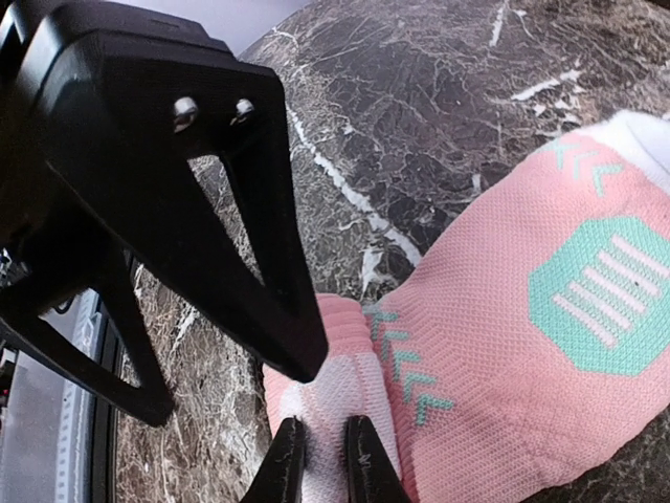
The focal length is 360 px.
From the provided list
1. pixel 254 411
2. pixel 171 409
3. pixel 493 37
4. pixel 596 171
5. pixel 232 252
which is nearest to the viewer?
pixel 232 252

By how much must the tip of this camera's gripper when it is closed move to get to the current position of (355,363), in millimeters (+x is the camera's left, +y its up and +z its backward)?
(-8, 21, -4)

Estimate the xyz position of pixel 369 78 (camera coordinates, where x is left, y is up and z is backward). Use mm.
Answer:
(-29, 117, -221)

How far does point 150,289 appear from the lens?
25.4 cm

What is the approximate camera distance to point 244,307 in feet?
0.216

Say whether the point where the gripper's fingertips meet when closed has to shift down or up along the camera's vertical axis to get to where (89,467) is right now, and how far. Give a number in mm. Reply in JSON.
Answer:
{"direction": "down", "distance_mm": 109}

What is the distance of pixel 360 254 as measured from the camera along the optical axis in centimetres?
15.2

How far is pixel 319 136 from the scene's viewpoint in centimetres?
21.7

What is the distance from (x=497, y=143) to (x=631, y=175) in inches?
2.59

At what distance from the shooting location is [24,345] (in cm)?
8.6

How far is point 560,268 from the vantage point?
0.087 metres

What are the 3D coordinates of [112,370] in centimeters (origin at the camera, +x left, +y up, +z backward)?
(16.6, -9.2, -23.5)

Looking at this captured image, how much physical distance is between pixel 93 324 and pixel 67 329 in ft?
0.327

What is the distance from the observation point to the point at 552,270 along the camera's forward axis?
8.8 centimetres

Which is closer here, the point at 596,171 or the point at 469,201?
the point at 596,171

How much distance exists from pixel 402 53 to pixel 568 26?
11.2cm

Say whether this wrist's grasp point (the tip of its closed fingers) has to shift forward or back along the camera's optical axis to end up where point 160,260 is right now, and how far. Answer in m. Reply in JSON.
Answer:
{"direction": "back", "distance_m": 0.038}

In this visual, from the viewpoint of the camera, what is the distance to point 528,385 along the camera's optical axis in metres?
0.079

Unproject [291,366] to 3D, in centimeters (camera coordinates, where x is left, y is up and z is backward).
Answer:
(0.7, -2.5, -7.6)

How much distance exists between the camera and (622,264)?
0.246 ft

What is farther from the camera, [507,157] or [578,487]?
[507,157]

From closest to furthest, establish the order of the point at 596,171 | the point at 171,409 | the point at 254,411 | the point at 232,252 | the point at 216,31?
the point at 232,252, the point at 596,171, the point at 171,409, the point at 254,411, the point at 216,31

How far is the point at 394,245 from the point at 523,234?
5.6 cm

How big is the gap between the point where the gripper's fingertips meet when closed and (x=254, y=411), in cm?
6.0

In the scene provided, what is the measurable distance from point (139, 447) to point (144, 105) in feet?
0.670

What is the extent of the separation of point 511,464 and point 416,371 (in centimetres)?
4.0

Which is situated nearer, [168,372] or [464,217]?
[464,217]
